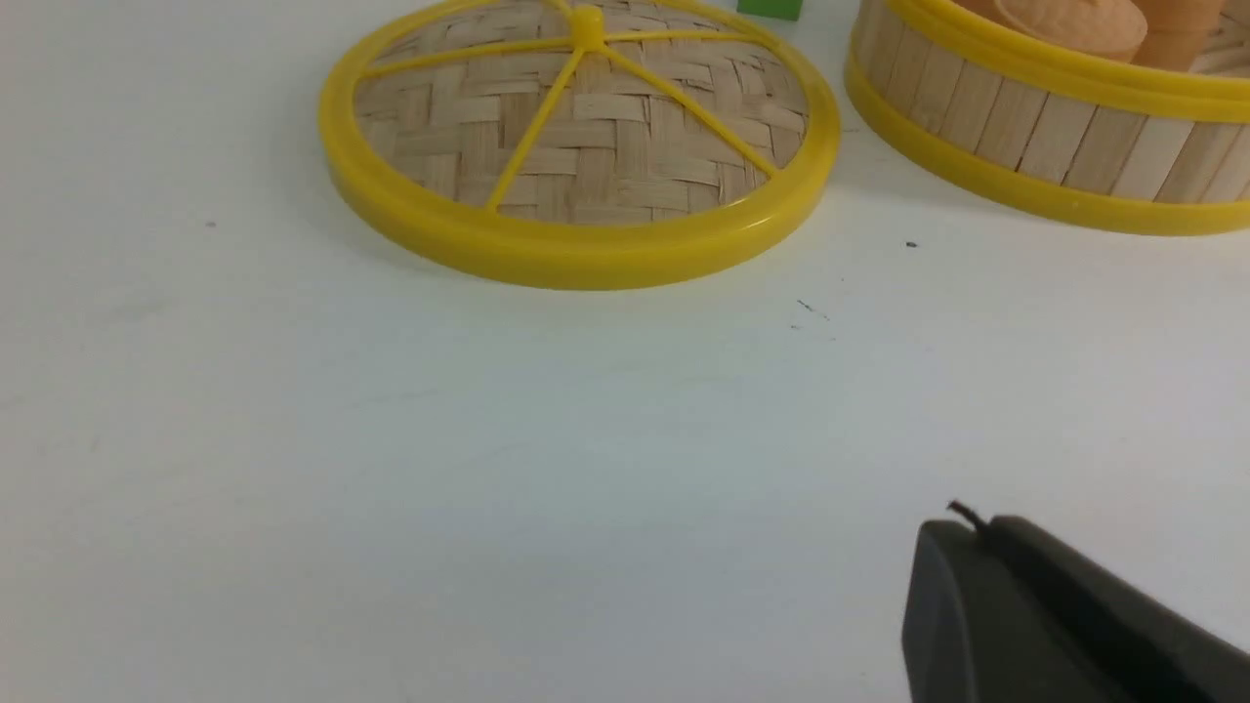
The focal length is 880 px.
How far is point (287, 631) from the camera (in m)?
0.214
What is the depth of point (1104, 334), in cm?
31.3
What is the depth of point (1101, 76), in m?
0.323
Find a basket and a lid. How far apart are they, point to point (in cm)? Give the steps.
Basket: at (1091, 140), depth ~ 34.0 cm
Lid: at (588, 123), depth ~ 34.1 cm
Difference in the image plane ~ 19.3 cm
Depth difference = 34.1 - 34.0 = 0.1 cm
Distance = sqrt(difference in the image plane**2 + depth difference**2) = sqrt(19.3**2 + 0.1**2) = 19.3 cm
